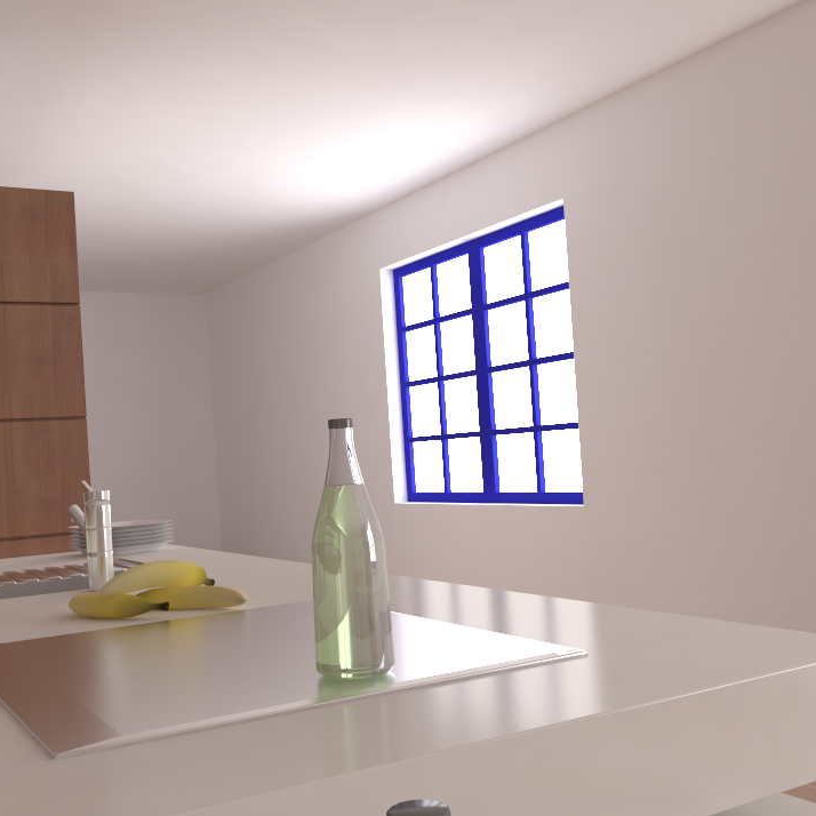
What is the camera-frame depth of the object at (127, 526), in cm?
255.7
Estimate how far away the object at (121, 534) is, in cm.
255.6
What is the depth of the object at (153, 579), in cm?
144.8
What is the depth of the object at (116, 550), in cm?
255.6
